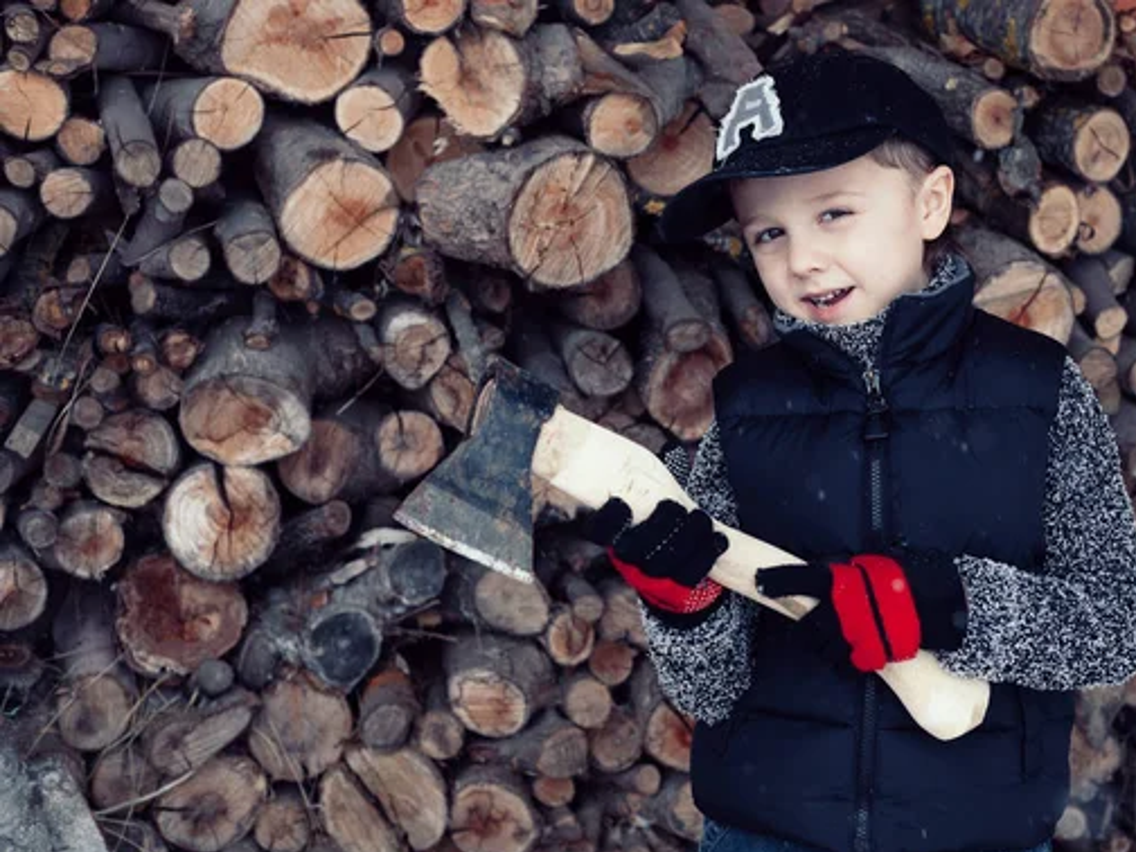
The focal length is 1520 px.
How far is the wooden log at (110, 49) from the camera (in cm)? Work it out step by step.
Edge pixels: (44, 52), (166, 44)
True span ≈ 21.5 cm
Apparent span = √((166 − 44)² + (52 − 44)²) = 122 px
Distance = focal length × true span ÷ apparent span = 1520 × 21.5 ÷ 122 = 267.9 cm
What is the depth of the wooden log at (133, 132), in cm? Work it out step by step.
Edge pixels: (114, 77), (144, 189)
True span ≈ 19.9 cm
Apparent span = √((144 − 114)² + (189 − 77)²) = 116 px
Distance = focal length × true span ÷ apparent span = 1520 × 19.9 ÷ 116 = 260.8 cm
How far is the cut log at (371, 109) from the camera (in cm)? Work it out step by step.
Edge pixels: (400, 68), (352, 141)
True span ≈ 15.5 cm
Apparent span = √((400 − 352)² + (141 − 68)²) = 87 px
Distance = focal length × true span ÷ apparent span = 1520 × 15.5 ÷ 87 = 270.8 cm
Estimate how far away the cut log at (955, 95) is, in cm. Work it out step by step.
Edge pixels: (866, 46), (1010, 142)
True span ≈ 33.6 cm
Apparent span = √((1010 − 866)² + (142 − 46)²) = 173 px
Distance = focal length × true span ÷ apparent span = 1520 × 33.6 ÷ 173 = 295.2 cm
